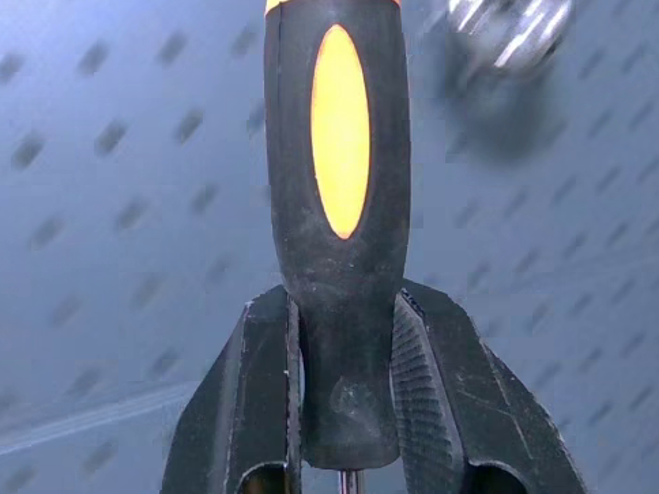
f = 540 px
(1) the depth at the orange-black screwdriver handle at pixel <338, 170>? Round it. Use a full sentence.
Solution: The depth of the orange-black screwdriver handle at pixel <338, 170> is 9cm.
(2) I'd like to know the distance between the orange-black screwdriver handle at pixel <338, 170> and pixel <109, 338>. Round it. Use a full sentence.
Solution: A string stretched from the orange-black screwdriver handle at pixel <338, 170> to pixel <109, 338> would measure 12cm.
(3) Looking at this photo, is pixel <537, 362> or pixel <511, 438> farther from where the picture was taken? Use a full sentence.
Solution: From the camera's viewpoint, the farther of pixel <537, 362> and pixel <511, 438> is pixel <537, 362>.
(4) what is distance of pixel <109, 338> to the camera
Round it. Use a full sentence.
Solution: The image puts pixel <109, 338> at a depth of 17cm.
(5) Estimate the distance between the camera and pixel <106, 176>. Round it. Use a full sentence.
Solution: Pixel <106, 176> appears at a camera distance of 17cm.
